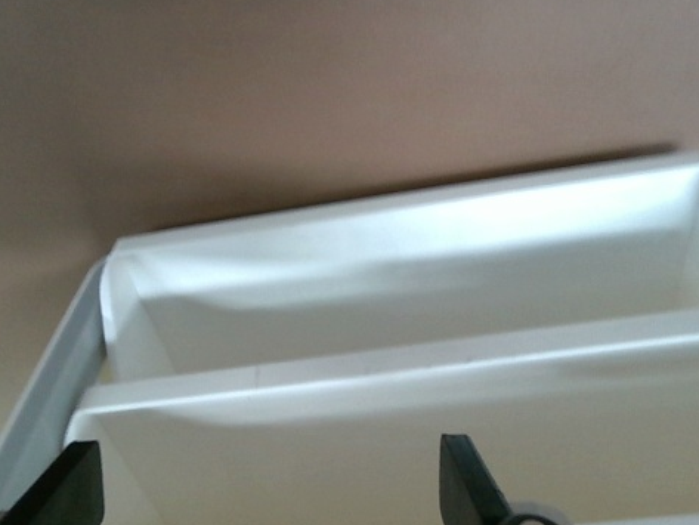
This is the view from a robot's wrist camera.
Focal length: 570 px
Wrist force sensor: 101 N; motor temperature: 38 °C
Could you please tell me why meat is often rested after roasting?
Resting helps the meat keep more of its juices when it is sliced.
what depth is the spot at (580,438) at
Roughly is fine.
8 inches
How far from the camera would you say the spot at pixel (424,271) is? Roughly is fine.
10 inches
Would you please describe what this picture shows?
A blurry, tilted view shows white, bin-like compartments against a brownish surface, with two dark gripper fingers at the bottom edge.
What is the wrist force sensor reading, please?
101 N
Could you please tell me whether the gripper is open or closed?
It is open.
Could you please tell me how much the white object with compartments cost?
I can't tell its price from a photo.
What's the depth to the spot at (58,434)? Roughly is fine.
8 inches
